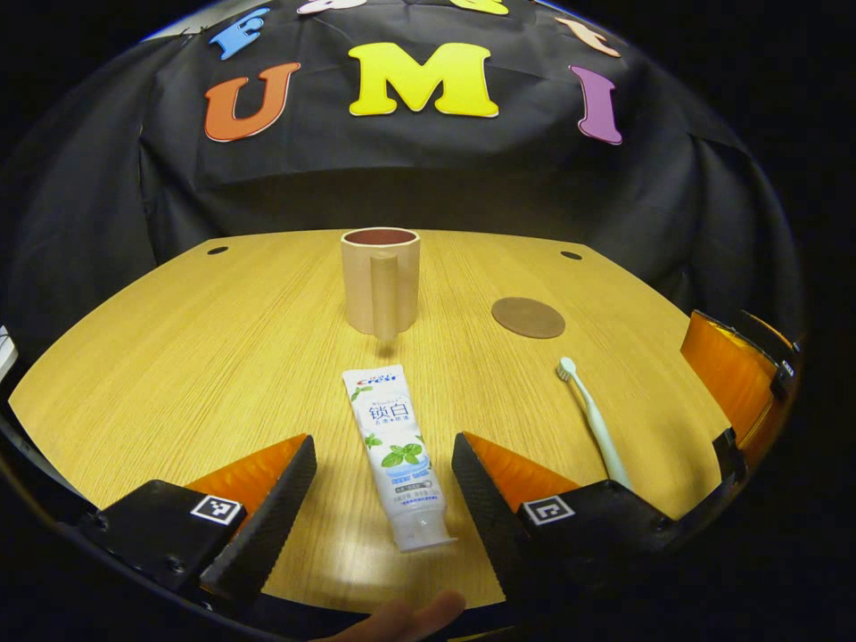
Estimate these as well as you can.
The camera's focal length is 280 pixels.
Switching sharp focus from the toothpaste to the cup, should the focus distance move farther or nearer?
=> Farther
If you swept your eyes down from the top edge of the picture, which of the cup or the toothpaste would you come to first?
=> The cup
